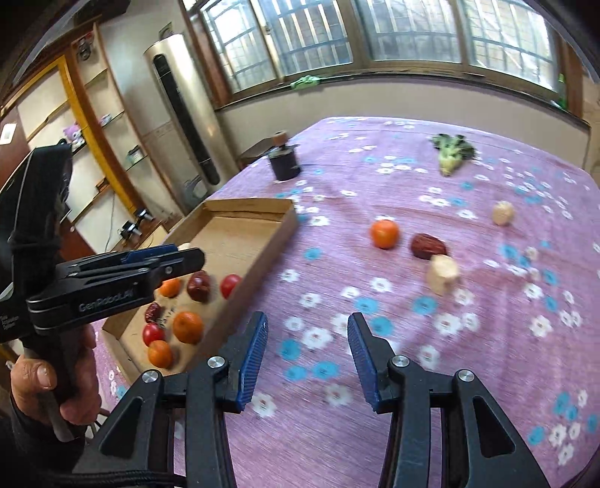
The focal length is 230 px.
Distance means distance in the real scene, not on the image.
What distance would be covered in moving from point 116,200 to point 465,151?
7.510 feet

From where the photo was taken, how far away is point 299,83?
115.5cm

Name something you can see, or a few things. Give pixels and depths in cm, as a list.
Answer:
- cardboard box [240,233]: 34.8 cm
- purple cloth [375,432]: 13.4 cm

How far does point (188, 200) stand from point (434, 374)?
2404 mm

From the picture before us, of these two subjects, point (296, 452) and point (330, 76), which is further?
point (330, 76)

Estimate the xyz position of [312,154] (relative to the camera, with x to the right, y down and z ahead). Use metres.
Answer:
(0.014, -0.237, 0.490)

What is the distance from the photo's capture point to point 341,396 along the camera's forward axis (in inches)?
6.38

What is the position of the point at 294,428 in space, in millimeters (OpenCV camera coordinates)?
(-9, 138, 151)

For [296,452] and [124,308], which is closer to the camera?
[124,308]

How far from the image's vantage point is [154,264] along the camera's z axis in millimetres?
125

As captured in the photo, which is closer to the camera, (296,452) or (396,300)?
(296,452)

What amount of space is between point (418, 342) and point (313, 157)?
0.43 meters

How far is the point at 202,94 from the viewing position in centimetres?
141.9

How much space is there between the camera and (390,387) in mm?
68

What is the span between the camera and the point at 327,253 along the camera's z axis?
0.895 ft

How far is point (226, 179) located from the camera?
1.92m

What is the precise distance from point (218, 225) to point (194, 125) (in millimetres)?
1676

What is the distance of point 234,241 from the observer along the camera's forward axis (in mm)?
338
